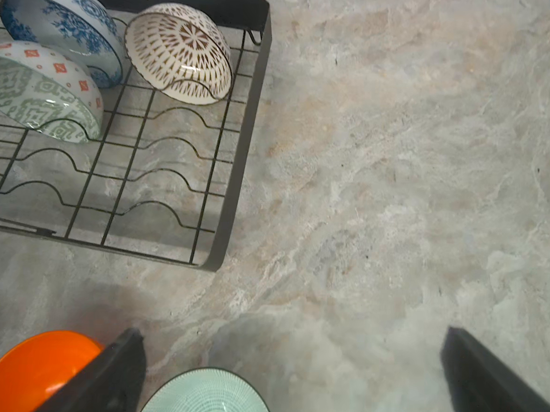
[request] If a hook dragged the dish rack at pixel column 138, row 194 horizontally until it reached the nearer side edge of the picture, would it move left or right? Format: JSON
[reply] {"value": "left"}
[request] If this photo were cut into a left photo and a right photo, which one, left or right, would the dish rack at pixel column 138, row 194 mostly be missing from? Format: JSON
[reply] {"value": "right"}
